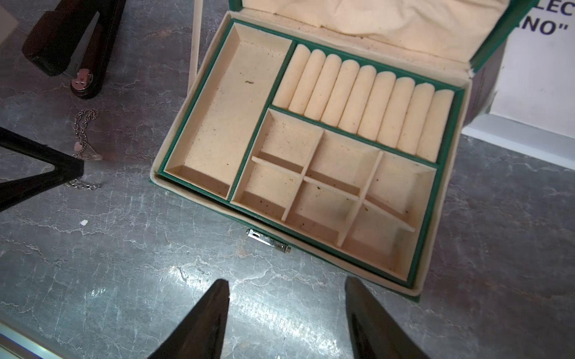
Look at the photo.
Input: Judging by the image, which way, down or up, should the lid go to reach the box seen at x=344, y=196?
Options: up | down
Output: down
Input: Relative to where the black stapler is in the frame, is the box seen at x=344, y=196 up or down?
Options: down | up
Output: down
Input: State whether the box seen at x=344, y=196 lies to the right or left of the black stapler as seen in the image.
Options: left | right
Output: right
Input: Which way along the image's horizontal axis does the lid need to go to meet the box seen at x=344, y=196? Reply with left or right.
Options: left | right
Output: left
